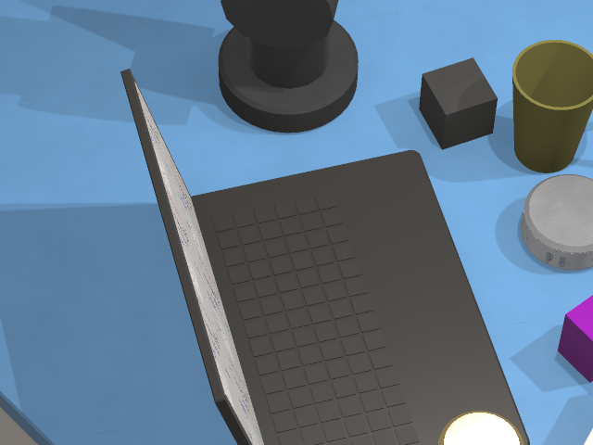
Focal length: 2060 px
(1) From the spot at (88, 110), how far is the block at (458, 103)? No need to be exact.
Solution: ~1 foot
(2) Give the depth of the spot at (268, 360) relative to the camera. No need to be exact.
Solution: ~6 feet
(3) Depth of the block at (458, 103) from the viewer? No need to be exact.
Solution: ~6 feet
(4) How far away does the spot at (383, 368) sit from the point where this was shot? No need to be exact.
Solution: ~6 feet
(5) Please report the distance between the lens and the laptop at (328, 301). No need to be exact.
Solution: ~6 feet
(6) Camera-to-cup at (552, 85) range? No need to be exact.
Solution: ~6 feet
